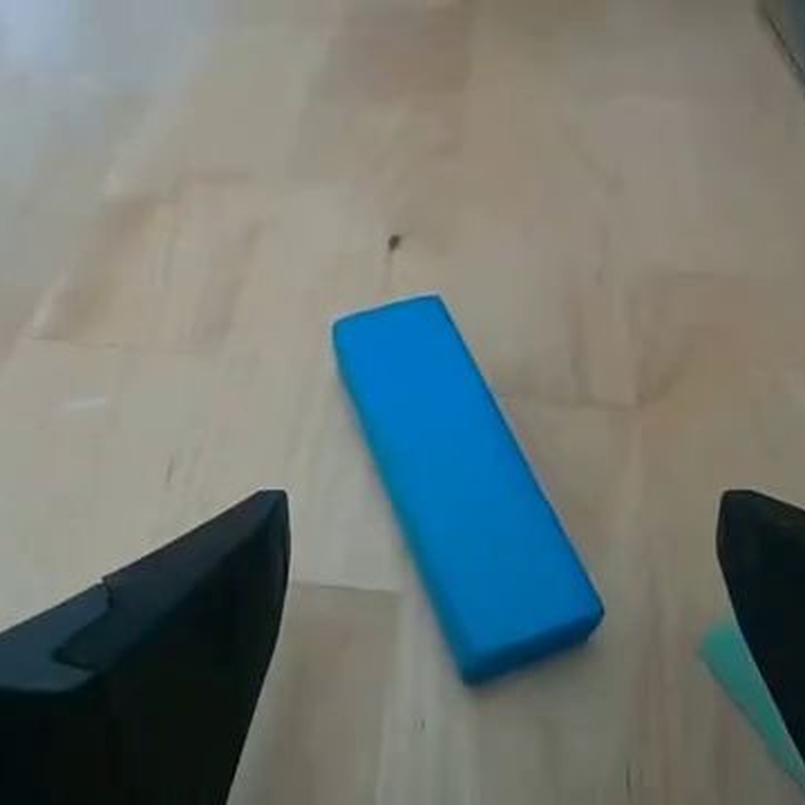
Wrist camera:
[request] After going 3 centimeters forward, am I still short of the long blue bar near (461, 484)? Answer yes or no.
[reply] No
